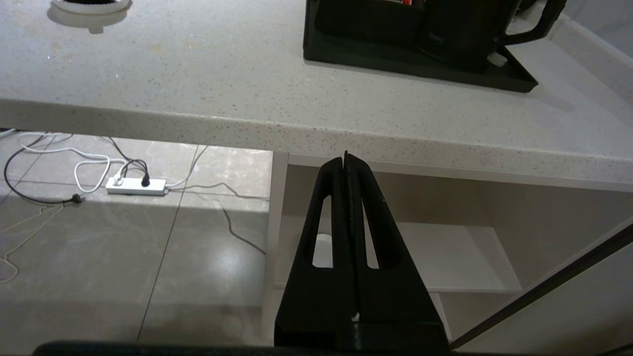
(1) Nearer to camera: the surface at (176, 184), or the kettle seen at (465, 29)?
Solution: the kettle seen at (465, 29)
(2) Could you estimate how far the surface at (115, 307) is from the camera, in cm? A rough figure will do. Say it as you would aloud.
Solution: ninety-four centimetres
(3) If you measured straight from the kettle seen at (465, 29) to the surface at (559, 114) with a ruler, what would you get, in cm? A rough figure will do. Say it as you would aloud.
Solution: eighteen centimetres
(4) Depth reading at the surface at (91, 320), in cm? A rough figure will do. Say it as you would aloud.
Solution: ninety-one centimetres
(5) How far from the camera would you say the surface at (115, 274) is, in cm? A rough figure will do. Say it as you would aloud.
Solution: one hundred centimetres
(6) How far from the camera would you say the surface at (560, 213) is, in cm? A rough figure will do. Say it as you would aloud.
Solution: sixty centimetres
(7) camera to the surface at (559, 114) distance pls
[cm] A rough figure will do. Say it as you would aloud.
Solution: forty-four centimetres
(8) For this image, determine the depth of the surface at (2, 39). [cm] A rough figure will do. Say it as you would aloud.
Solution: thirty-six centimetres
